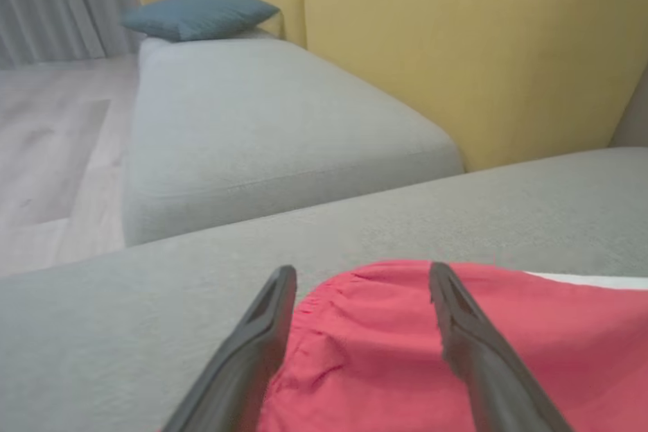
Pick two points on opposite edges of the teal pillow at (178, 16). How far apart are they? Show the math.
Physical span ≈ 62.9 cm
Edges: (121, 21), (278, 10)
Span in pixels = √((278 - 121)² + (21 - 10)²) = 157 px
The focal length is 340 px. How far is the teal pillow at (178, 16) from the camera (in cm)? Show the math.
Distance = focal length × physical span / span in pixels = 340 × 62.9 / 157 = 136.2 cm
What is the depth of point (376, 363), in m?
0.153
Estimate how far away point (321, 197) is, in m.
0.506
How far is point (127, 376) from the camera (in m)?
0.193
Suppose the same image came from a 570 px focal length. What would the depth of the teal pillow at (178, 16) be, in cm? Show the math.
Distance = focal length × physical span / span in pixels = 570 × 62.9 / 157 = 228.4 cm
